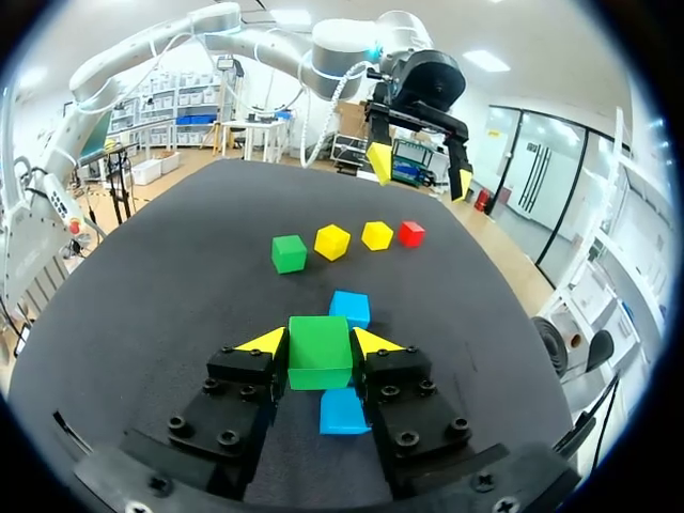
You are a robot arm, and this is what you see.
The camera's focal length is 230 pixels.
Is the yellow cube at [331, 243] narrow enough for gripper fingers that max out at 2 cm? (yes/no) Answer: No
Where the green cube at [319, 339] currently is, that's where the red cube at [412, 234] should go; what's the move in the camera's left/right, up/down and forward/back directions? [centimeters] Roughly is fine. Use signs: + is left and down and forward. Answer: +14, +6, -24
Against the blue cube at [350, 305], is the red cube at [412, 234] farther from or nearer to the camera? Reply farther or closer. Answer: farther
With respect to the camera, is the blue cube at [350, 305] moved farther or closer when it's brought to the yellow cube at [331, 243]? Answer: farther
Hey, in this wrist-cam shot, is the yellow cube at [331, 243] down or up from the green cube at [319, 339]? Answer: up
